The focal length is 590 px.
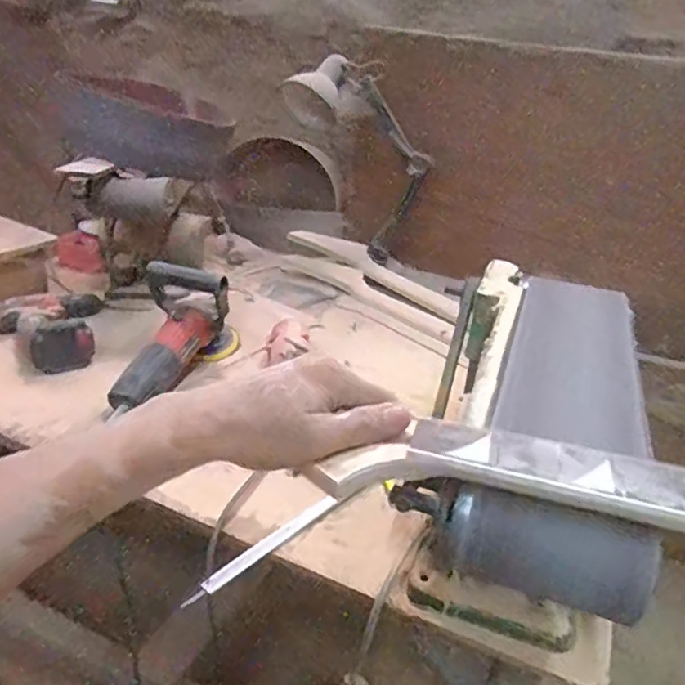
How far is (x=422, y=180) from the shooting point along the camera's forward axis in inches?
49.45

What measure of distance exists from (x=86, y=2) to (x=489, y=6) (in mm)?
983

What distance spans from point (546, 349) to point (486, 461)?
0.194 m

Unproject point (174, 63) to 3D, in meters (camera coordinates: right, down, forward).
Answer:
(-0.424, -0.704, 1.489)

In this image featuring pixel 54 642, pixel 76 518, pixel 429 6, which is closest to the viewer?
pixel 76 518

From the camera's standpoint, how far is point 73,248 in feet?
3.951

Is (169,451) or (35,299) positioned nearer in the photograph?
(169,451)

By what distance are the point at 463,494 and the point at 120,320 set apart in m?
0.835

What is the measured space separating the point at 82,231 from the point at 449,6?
927 millimetres

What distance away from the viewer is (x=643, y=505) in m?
0.312

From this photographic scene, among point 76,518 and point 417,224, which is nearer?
point 76,518

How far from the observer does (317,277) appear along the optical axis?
1.260 metres

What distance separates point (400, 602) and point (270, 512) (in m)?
0.183

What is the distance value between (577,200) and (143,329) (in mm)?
923

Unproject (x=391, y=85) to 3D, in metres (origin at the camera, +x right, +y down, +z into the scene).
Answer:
(0.098, -0.507, 1.164)

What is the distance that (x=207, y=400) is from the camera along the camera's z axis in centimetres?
35.0

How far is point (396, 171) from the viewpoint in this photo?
4.118 feet

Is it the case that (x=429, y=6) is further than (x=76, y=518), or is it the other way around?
(x=429, y=6)

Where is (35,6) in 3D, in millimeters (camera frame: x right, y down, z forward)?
(-746, -816, 1436)

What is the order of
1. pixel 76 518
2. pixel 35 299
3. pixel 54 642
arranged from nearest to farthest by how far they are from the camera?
1. pixel 76 518
2. pixel 35 299
3. pixel 54 642

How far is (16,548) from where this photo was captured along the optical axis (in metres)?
0.313

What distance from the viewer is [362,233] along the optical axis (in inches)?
53.10

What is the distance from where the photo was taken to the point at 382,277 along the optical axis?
4.078 feet
